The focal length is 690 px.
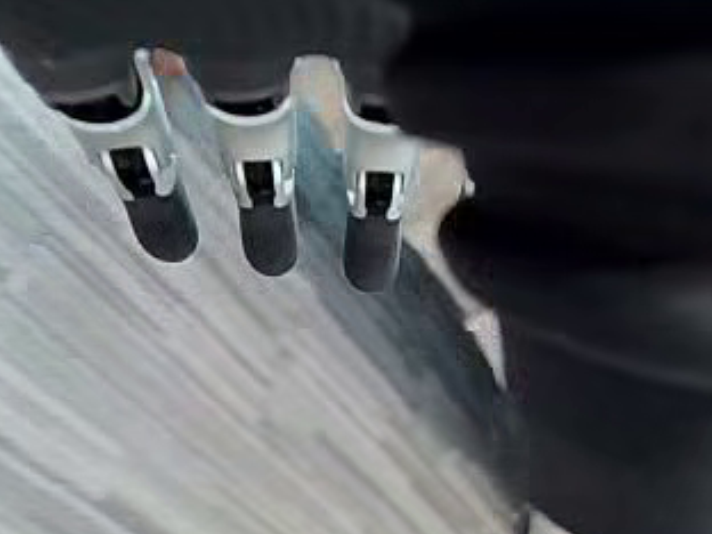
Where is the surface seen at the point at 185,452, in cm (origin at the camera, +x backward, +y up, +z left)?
(-95.4, -26.3, 24.2)

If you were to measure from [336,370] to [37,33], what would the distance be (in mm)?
1332

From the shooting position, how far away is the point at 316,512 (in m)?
1.162

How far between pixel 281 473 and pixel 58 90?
42.65 inches

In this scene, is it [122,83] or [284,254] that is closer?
[122,83]

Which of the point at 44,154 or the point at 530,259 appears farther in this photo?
the point at 44,154

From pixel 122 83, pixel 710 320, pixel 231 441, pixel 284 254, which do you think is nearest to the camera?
pixel 710 320

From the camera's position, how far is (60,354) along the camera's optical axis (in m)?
0.842

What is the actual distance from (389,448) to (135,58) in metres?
1.444

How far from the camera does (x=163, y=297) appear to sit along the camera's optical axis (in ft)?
3.385

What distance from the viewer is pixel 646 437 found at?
65mm

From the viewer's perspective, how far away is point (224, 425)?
1.043m

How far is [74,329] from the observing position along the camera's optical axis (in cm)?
87.4

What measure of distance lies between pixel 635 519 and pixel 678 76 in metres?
0.041

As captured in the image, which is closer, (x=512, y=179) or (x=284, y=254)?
(x=512, y=179)

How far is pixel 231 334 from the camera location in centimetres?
113.8

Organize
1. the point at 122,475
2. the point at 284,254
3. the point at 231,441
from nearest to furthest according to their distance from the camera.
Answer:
1. the point at 284,254
2. the point at 122,475
3. the point at 231,441

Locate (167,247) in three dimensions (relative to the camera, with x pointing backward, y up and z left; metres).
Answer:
(-0.205, 0.005, 0.054)

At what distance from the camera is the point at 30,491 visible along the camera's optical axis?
2.420ft

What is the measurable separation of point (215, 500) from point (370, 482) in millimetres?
460

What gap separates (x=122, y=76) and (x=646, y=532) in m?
0.086

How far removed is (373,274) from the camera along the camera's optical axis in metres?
0.210

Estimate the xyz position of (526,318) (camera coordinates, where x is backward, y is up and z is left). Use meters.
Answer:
(-0.058, -0.004, -0.014)
